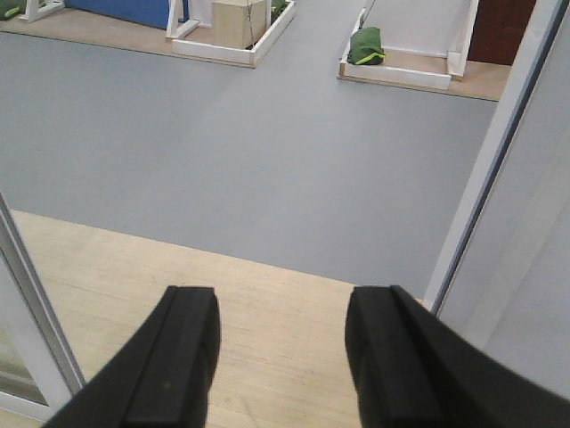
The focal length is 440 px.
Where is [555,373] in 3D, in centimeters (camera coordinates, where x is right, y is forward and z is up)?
(30.1, 49.1, -19.1)

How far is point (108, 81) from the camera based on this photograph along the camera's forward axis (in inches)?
92.13

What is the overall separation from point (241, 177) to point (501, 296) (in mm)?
1361

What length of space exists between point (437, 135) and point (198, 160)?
1114 millimetres

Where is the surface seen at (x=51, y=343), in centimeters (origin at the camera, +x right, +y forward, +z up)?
(-42.9, 82.5, -26.5)

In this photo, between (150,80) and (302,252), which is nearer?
(302,252)

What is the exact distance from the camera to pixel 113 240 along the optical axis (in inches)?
56.53

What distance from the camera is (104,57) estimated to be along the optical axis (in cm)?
257.2

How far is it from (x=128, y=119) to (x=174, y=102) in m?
0.253

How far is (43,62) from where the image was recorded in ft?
8.145

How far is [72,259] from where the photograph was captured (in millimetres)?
1371

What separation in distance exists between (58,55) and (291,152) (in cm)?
161.3

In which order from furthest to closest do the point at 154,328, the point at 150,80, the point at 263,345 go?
the point at 150,80, the point at 263,345, the point at 154,328

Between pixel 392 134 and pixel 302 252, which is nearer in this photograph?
pixel 302 252

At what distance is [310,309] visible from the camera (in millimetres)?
1273

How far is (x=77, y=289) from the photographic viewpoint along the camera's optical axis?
4.204ft

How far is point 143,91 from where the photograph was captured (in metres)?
2.268

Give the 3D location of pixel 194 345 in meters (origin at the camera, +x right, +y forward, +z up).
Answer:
(-0.020, 0.099, -0.032)

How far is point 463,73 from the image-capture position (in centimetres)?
251.2

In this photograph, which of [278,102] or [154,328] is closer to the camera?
[154,328]

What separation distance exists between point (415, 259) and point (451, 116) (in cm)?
107.3

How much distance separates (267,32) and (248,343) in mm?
1989

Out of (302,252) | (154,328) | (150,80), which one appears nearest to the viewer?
(154,328)
